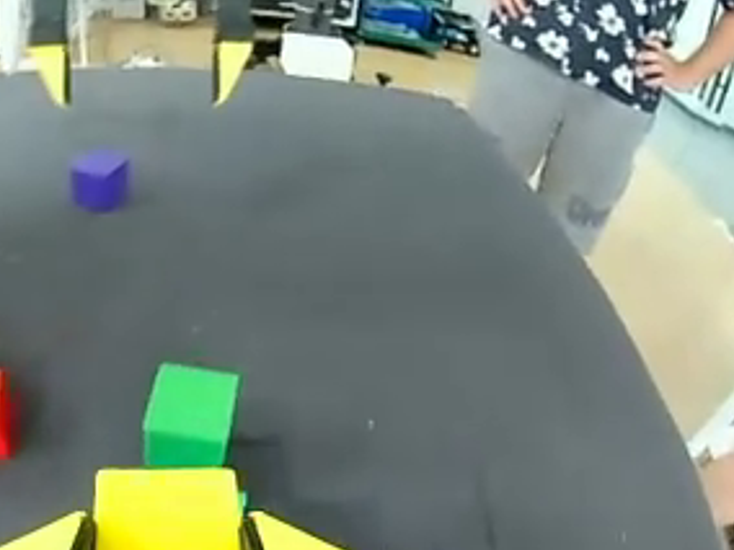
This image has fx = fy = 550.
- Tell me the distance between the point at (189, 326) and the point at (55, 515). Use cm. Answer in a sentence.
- The actual distance between the point at (189, 326) and the point at (55, 515) is close to 13.0 cm.
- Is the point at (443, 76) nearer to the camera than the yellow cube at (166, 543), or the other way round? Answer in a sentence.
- Comparing the yellow cube at (166, 543) with the point at (443, 76), the nearer to the camera is the yellow cube at (166, 543).
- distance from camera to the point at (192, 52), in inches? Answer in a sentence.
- The z-distance from the camera to the point at (192, 52) is 111.6 in.
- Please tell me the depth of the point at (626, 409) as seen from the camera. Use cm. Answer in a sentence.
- From where the picture was taken, the point at (626, 409) is about 33.0 cm away.
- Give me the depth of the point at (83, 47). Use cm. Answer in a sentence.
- The z-distance from the camera to the point at (83, 47) is 254.3 cm.
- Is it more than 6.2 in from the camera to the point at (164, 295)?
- Yes.
